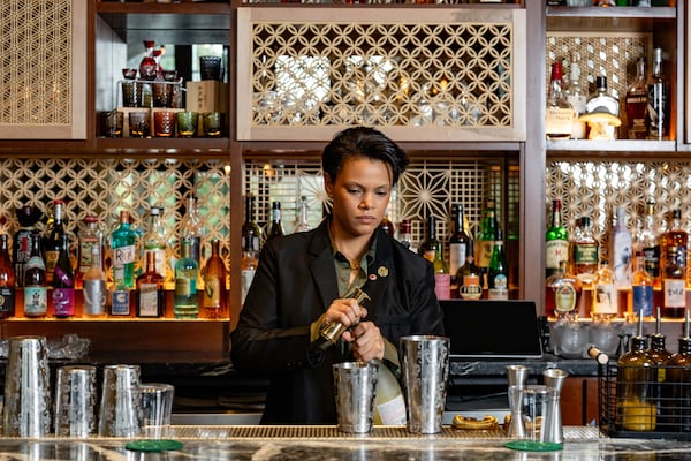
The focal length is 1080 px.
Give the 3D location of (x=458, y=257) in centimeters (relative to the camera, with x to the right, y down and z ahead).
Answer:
(41, 10, 389)

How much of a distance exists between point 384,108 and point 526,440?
1.92 meters

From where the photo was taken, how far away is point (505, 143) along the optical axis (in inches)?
144

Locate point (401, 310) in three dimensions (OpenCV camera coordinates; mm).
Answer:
(132, 189, 2541)

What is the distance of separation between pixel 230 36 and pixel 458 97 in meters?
0.80

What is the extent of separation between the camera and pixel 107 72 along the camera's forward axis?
3805mm

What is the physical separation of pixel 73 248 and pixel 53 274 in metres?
0.16

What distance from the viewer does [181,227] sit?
399cm

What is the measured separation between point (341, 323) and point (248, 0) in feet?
6.18

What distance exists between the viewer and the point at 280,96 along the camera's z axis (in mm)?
3654

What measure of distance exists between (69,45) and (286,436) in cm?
211

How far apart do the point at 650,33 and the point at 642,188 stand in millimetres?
574

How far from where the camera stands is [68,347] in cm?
354

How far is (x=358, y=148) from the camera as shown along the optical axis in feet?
8.16

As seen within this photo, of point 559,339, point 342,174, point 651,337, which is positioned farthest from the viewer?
point 559,339

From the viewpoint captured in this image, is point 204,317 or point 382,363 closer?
point 382,363

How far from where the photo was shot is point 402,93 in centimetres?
366

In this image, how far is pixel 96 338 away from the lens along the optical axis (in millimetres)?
3797

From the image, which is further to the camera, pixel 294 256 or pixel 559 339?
pixel 559 339

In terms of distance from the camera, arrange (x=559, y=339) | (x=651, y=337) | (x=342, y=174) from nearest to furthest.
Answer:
1. (x=651, y=337)
2. (x=342, y=174)
3. (x=559, y=339)

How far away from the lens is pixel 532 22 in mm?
3666

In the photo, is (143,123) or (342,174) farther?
(143,123)

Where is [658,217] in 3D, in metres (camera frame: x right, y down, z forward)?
(1.18, -0.05, 4.05)
